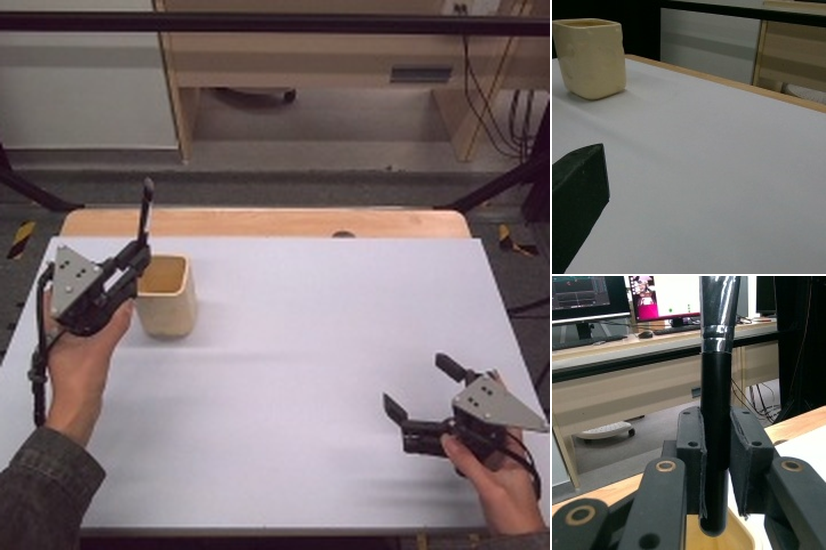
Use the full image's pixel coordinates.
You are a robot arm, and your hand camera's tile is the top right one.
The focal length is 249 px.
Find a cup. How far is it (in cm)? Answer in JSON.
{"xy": [591, 56], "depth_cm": 35.8}
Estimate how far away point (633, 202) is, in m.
0.215
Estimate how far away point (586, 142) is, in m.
0.293
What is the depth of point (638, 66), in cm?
57.3
